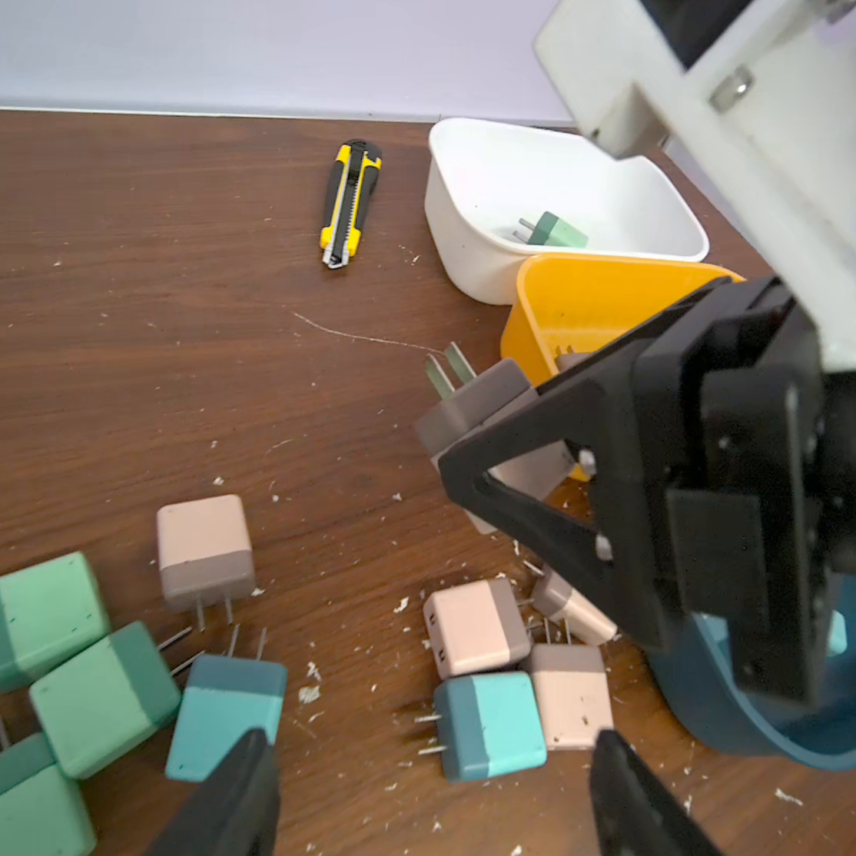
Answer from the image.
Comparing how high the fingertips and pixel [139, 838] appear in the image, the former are higher.
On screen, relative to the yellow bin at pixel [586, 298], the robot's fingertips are lower.
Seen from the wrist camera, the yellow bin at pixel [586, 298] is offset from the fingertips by 5.2 inches right.
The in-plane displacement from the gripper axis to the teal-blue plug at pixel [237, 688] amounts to 3.2 inches left and 4.0 inches down.
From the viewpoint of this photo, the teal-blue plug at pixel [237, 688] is 8.8 inches away.
